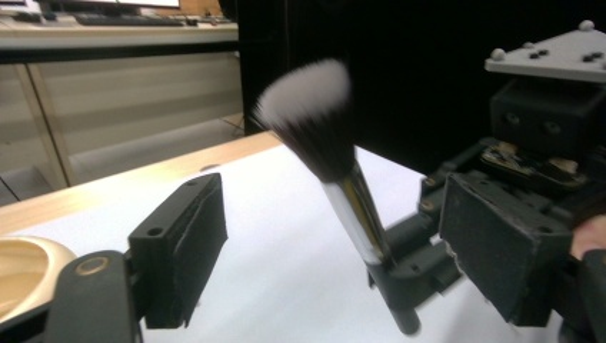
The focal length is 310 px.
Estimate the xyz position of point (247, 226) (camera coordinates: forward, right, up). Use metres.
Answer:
(0.371, -0.065, -0.067)

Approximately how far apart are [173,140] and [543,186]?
1.904m

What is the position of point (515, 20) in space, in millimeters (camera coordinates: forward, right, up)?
(784, 545, 385)

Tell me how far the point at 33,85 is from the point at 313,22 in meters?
1.079

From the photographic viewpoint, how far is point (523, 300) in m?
0.071

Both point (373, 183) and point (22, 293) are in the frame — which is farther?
point (373, 183)

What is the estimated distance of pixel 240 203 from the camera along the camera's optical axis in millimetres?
410

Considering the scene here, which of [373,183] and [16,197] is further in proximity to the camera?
[16,197]

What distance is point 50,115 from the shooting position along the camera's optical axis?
118.2cm

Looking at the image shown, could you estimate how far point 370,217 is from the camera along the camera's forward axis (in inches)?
4.18

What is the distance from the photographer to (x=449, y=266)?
5.00 inches

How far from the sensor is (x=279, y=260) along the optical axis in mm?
327

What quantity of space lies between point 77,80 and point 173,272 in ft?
4.859

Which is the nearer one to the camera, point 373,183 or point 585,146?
point 585,146

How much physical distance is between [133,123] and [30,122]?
1.212ft

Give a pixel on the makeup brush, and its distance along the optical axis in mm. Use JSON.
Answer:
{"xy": [336, 165], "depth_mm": 87}

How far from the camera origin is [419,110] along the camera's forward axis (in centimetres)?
104.0

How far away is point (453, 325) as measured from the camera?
27.7cm
